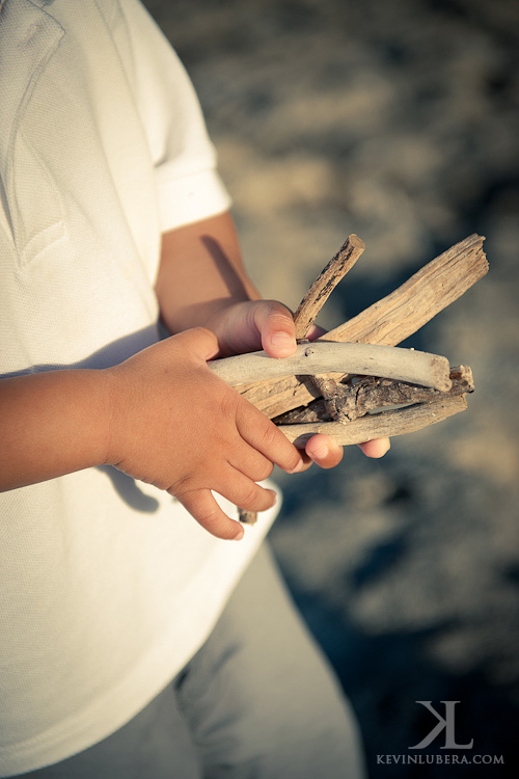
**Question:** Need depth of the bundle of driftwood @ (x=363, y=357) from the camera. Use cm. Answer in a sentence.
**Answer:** Relative to the camera, the bundle of driftwood @ (x=363, y=357) sits at a depth of 30.5 cm.

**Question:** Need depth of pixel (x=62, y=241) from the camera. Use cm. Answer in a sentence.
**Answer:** Relative to the camera, pixel (x=62, y=241) sits at a depth of 32.7 cm.

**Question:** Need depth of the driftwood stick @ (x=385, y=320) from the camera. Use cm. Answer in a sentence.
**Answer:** Relative to the camera, the driftwood stick @ (x=385, y=320) sits at a depth of 33.0 cm.

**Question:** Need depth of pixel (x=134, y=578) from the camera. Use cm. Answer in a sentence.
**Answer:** Relative to the camera, pixel (x=134, y=578) sits at a depth of 36.4 cm.

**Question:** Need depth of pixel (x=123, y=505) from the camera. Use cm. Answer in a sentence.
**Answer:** Relative to the camera, pixel (x=123, y=505) sits at a depth of 35.9 cm.

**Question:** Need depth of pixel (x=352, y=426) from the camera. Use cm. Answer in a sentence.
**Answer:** Relative to the camera, pixel (x=352, y=426) sits at a depth of 33.3 cm.

